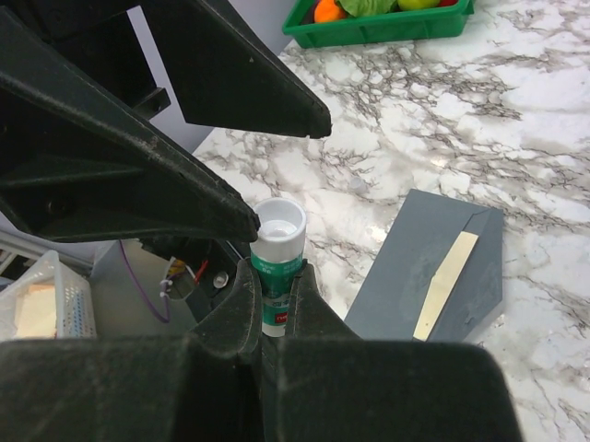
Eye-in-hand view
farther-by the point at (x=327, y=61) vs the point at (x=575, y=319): 37.2 cm
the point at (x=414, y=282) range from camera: 45.6 cm
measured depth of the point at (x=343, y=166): 59.7 cm
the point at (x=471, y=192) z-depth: 47.1 cm
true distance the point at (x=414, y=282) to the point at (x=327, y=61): 49.8 cm
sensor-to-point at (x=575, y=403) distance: 33.6 cm
